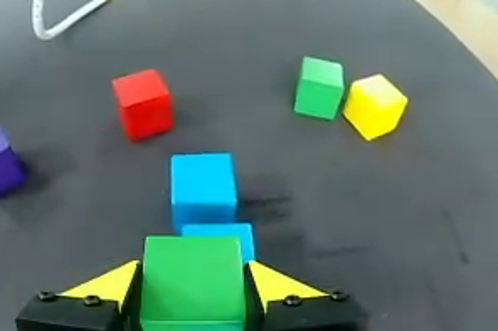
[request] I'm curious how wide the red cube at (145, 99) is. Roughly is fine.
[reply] 32 millimetres.
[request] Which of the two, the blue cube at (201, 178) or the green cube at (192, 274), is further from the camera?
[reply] The blue cube.
